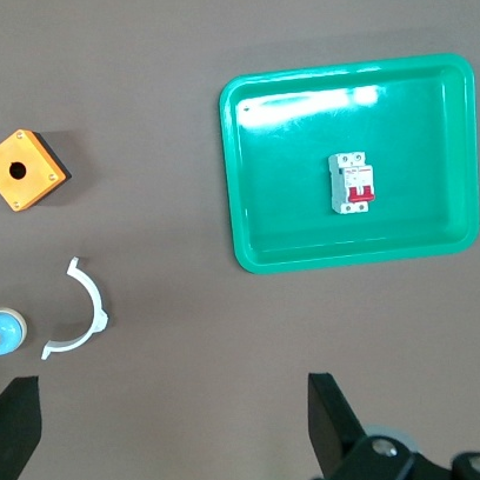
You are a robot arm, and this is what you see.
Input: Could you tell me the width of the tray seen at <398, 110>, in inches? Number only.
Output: 12.9
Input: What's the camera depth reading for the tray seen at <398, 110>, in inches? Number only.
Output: 24.1
